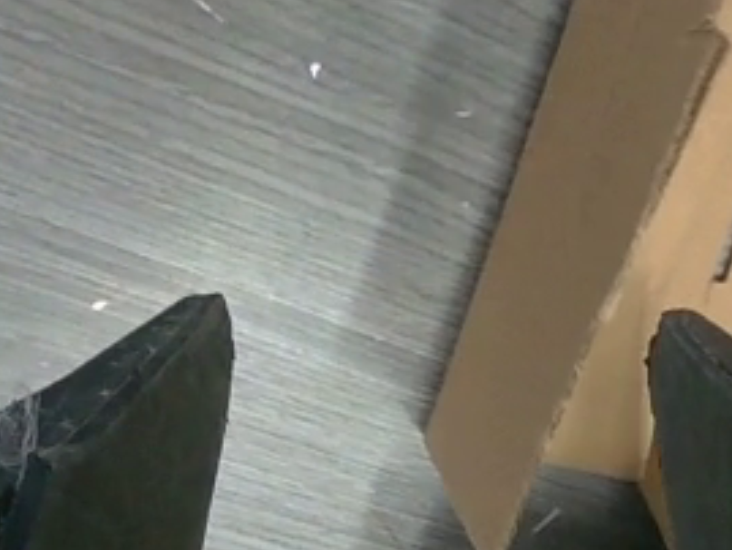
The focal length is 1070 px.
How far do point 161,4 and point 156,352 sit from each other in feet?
0.423

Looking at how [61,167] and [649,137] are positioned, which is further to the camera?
[61,167]

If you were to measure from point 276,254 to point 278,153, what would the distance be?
0.080 feet

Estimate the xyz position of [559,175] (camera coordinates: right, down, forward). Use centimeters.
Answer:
(4.3, -2.2, 23.4)

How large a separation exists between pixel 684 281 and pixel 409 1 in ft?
0.343

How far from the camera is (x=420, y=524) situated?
286 millimetres

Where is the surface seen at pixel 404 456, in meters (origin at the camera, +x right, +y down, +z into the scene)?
(0.010, 0.046, 0.278)

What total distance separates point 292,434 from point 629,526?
101 mm

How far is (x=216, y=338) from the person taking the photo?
14.5 centimetres

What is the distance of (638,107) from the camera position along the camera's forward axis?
0.208m

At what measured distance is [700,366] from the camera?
0.380 feet

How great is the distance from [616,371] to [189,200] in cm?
12.0

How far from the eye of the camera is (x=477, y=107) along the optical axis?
0.251 metres

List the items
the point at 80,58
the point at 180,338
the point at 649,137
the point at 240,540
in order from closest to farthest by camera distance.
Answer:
the point at 180,338 → the point at 649,137 → the point at 80,58 → the point at 240,540

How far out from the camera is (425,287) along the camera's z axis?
263mm

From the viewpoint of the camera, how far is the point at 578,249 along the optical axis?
0.220 metres

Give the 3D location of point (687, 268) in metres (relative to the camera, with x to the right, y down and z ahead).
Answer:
(0.084, -0.002, 0.275)

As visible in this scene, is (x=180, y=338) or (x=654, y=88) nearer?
(x=180, y=338)

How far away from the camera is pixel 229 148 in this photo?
0.244 m

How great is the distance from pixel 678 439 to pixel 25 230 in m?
0.164

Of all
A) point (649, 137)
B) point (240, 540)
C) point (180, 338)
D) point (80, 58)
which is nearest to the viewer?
point (180, 338)

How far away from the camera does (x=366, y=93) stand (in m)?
0.245

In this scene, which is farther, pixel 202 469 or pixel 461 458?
pixel 461 458
